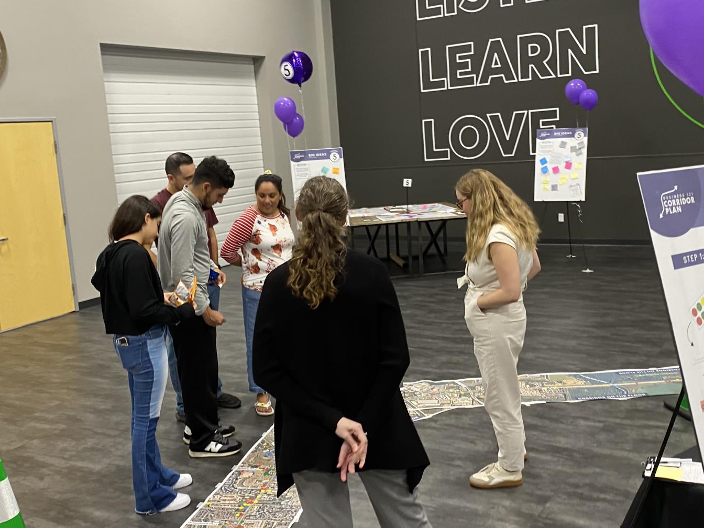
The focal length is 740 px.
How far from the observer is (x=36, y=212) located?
7383mm

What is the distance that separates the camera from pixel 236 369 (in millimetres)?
5377

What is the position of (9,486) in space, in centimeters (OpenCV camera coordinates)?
(-114, 74, 247)

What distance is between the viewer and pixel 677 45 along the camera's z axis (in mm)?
1991

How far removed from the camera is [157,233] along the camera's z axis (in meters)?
3.32

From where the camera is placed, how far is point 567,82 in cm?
961

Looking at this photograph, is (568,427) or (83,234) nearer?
(568,427)

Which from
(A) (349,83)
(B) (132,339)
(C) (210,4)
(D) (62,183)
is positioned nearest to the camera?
(B) (132,339)

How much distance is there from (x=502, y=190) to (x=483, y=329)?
59 centimetres

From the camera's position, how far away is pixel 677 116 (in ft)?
29.5

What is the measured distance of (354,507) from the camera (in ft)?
10.6

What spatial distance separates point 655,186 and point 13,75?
23.0ft

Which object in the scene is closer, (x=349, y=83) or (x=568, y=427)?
(x=568, y=427)

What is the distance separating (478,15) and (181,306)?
809 centimetres

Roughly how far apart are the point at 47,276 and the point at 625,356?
5.56 meters

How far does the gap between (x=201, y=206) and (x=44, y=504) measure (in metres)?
1.59

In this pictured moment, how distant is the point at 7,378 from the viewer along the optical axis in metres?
5.52

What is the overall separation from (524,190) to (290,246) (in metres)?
6.52

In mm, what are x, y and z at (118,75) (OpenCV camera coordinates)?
(-2691, -2173, 8511)

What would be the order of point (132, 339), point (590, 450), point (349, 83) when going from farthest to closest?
point (349, 83) > point (590, 450) > point (132, 339)

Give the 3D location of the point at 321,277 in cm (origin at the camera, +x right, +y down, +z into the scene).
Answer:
(-8, 4, 190)

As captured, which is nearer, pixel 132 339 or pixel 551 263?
pixel 132 339

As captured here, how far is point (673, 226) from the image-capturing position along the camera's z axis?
62.4 inches
